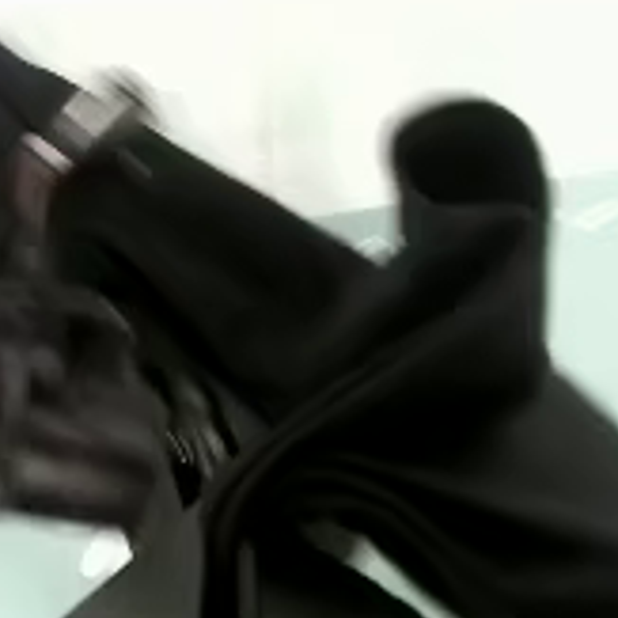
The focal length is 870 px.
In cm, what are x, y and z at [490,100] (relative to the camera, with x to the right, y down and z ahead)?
(8.1, -9.4, 41.1)

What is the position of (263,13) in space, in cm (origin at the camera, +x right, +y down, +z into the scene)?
(-2.4, -15.1, 45.2)

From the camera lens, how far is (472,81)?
41.8cm

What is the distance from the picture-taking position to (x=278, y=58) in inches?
17.68

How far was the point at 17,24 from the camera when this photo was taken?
1.644ft

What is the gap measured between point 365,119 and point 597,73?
10.3cm

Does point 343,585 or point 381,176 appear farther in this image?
point 381,176

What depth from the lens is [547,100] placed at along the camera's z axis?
0.407 m

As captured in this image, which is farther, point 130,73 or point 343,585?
point 130,73

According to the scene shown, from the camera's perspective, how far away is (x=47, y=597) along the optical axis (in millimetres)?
480

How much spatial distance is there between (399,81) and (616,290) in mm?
139

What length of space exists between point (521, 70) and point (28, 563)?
0.370m

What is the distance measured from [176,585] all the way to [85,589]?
14.32 inches

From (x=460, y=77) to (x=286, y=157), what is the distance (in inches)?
3.57

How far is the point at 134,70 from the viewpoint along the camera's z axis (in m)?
0.474

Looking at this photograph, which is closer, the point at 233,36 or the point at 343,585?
the point at 343,585

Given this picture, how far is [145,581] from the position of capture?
14.2 cm

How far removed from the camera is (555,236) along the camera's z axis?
1.319 feet

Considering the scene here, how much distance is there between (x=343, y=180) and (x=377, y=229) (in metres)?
0.031

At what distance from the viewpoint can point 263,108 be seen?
45.1 cm

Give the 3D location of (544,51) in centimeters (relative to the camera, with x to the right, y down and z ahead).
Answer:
(10.4, -11.5, 40.8)
